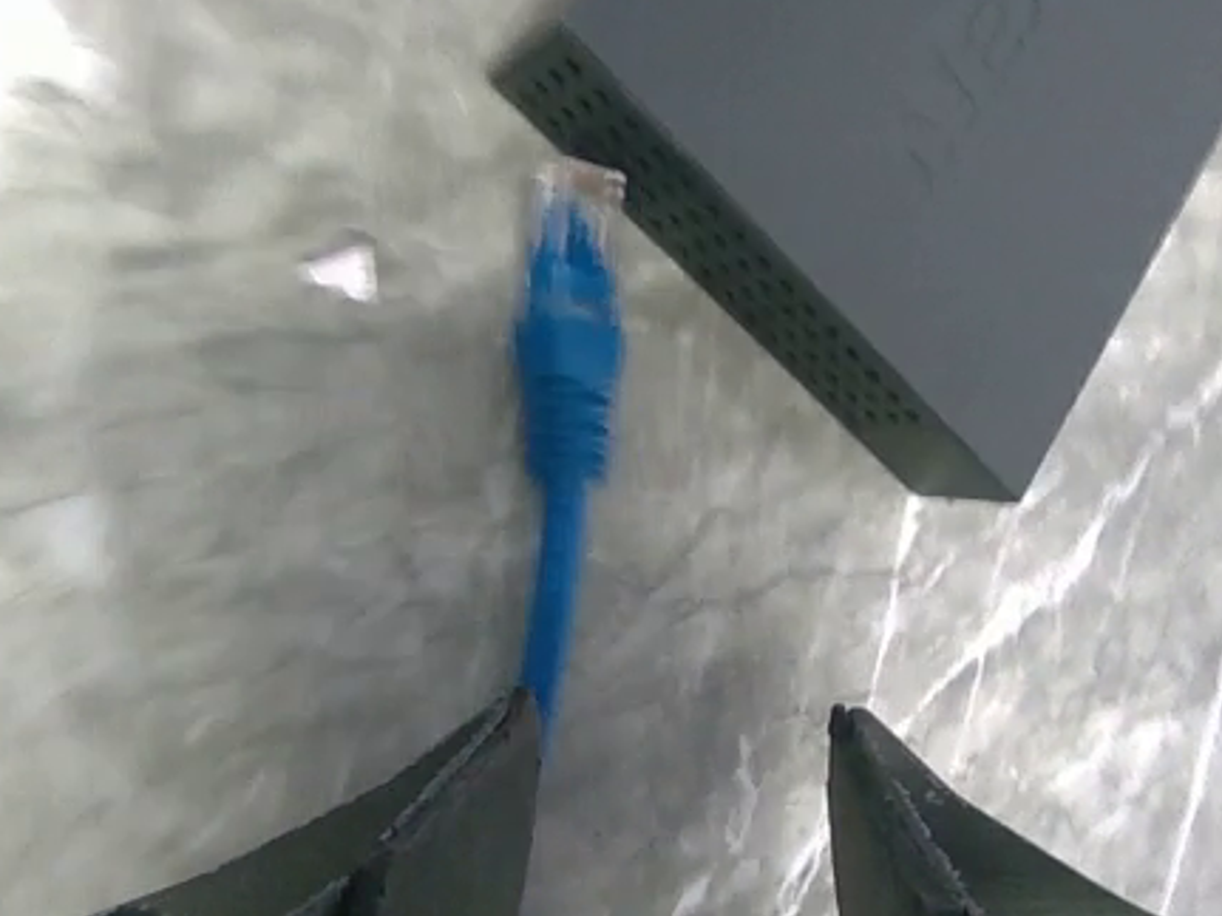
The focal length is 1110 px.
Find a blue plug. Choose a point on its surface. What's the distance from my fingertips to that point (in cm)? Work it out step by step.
Where the fingertips would meet: at (680, 726), depth ≈ 14.9 cm
Blue plug: at (568, 333), depth ≈ 15.2 cm
Ahead = object depth − fingertip depth = 15.2 − 14.9 = 0.3 cm
Right of the fingertips ≈ -1.5 cm
Down from the fingertips ≈ -5.3 cm
Distance = √(ahead² + right² + down²) = √(0.3² + (-1.5)² + (-5.3)²) = 5.5 cm
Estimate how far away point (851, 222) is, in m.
0.154
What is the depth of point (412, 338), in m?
0.148
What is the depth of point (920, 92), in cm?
15.7
